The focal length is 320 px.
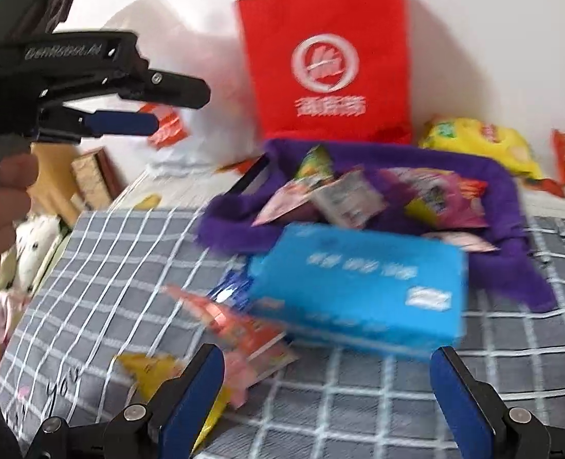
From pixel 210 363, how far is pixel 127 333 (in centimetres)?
24.6

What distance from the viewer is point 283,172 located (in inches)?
17.47

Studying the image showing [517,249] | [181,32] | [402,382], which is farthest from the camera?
[181,32]

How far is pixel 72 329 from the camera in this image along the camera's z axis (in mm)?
313

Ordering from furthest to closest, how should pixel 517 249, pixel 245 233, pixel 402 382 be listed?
pixel 245 233 > pixel 517 249 > pixel 402 382

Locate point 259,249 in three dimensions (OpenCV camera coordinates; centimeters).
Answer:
(-2.4, 2.0, 32.8)

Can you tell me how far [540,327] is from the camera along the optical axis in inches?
7.77

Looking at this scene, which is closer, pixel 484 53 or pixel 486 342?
pixel 486 342

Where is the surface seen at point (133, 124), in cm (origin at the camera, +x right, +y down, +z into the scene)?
(-11.2, -8.0, 21.0)

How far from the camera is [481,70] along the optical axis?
1.290 ft

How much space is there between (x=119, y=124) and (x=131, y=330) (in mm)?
207

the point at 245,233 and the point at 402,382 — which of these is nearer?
the point at 402,382

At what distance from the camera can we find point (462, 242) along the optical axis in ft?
0.830

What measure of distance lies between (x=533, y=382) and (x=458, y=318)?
98mm

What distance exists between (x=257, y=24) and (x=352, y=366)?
0.431 m

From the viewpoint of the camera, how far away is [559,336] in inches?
7.17

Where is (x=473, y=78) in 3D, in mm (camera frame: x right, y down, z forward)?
(298, -260, 410)

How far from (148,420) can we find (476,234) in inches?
12.62

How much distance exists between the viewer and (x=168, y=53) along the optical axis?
392 mm

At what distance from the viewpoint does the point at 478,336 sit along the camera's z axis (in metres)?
0.213

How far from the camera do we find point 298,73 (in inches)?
16.22

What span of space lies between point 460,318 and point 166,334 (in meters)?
0.257
